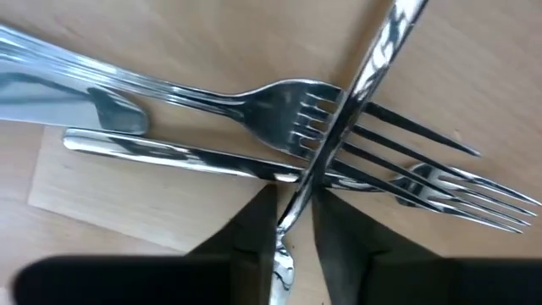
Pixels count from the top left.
In this image, is the forks at x=273, y=113 less than 2 cm from the tips of the fingers?
(a) Yes (b) No
=> (b)
Euclidean distance, fingertips → the slim utensil handle at x=356, y=94?
(a) 10 cm (b) 2 cm (c) 21 cm (d) 5 cm
=> (d)
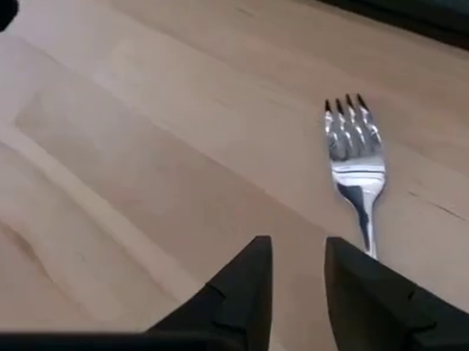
In this image, is the silver fork at x=353, y=156 less than 10 cm from the tips of the fingers?
(a) No (b) Yes
=> (b)
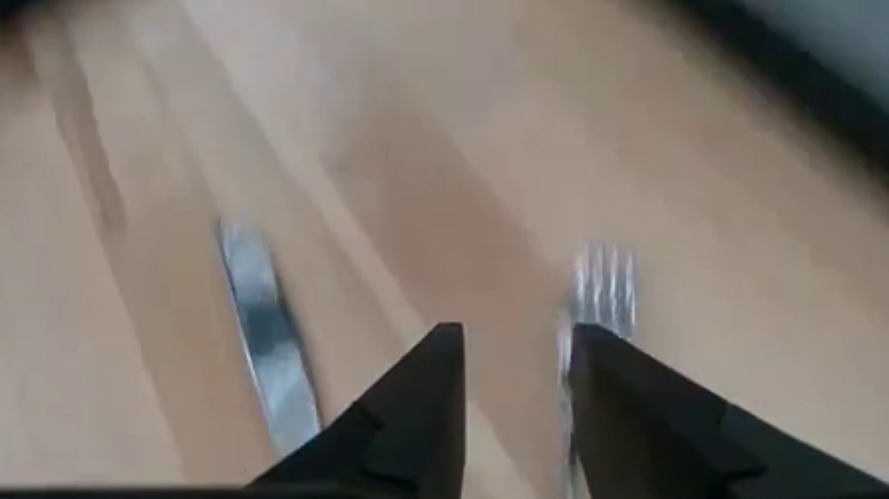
In this image, is the fork at x=599, y=293 less than 6 cm from the tips of the fingers?
(a) No (b) Yes
=> (a)
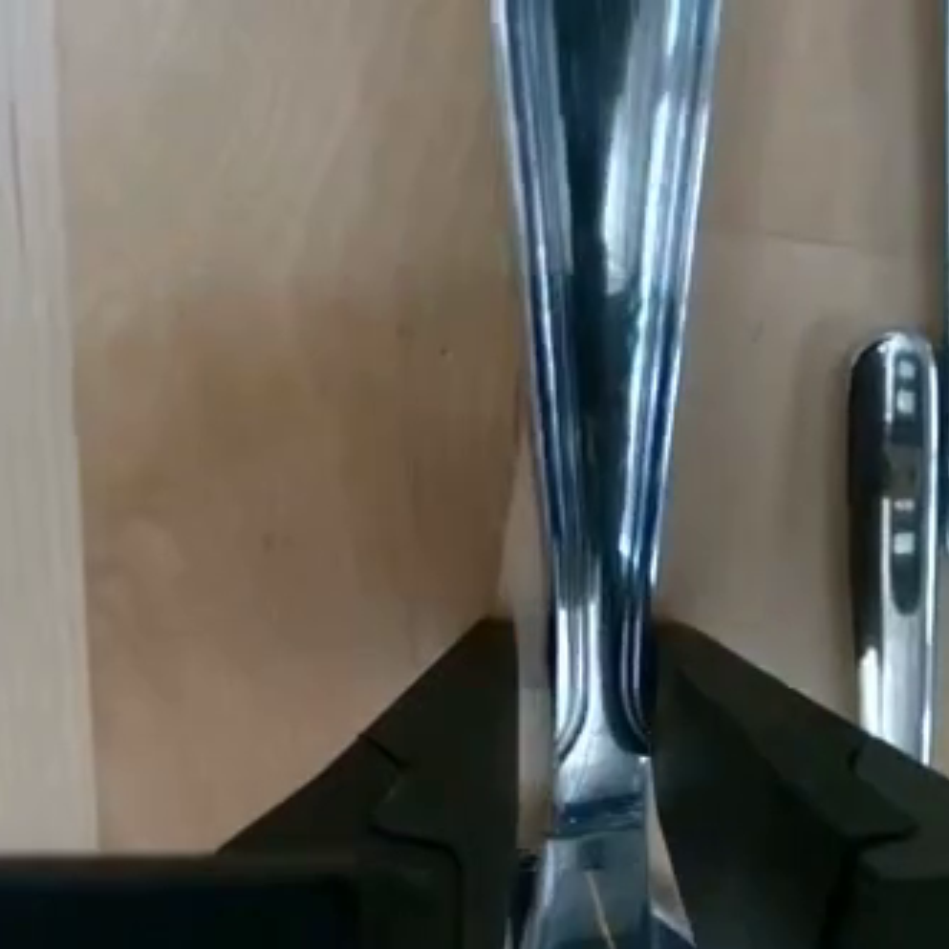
In this image, is the silverware handle at x=583, y=431 less than 7.3 cm from the tips of the fingers?
(a) Yes (b) No
=> (a)
